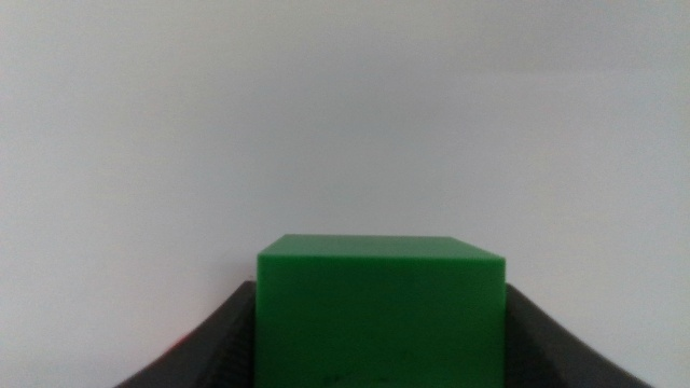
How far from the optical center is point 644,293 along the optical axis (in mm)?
300

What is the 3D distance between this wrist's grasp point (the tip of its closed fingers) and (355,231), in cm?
19.0

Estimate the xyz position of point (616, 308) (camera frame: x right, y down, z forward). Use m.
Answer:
(0.166, 0.071, 0.300)

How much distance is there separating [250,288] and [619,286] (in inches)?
10.51

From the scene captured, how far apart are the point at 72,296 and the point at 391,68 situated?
0.819ft

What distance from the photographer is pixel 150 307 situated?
0.307m

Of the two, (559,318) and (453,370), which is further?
(559,318)

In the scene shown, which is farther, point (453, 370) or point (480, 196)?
point (480, 196)

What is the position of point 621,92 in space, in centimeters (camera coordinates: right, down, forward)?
(17.6, -6.4, 31.3)

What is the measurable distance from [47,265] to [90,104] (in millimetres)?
107

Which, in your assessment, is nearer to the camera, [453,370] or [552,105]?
[453,370]

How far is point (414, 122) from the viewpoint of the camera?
31.4cm

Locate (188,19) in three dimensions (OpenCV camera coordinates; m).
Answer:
(-0.103, -0.114, 0.322)

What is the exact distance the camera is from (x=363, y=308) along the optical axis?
0.102 metres

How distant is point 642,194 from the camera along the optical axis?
30.6 centimetres

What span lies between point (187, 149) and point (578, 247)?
25.4cm

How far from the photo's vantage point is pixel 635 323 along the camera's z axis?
0.979ft

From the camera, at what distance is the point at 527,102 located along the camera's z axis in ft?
1.029

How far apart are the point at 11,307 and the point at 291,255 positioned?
29.2cm

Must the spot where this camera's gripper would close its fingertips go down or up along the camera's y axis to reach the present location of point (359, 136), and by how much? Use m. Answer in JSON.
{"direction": "up", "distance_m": 0.068}

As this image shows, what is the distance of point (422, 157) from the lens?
312mm

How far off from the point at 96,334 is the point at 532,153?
29.7cm

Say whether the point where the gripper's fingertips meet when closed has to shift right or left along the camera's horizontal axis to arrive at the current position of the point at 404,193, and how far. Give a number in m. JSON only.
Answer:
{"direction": "right", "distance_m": 0.031}

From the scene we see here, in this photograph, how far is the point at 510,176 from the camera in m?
0.310

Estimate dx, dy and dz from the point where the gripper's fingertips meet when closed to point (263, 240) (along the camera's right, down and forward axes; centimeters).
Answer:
(-5.8, -0.1, 19.1)
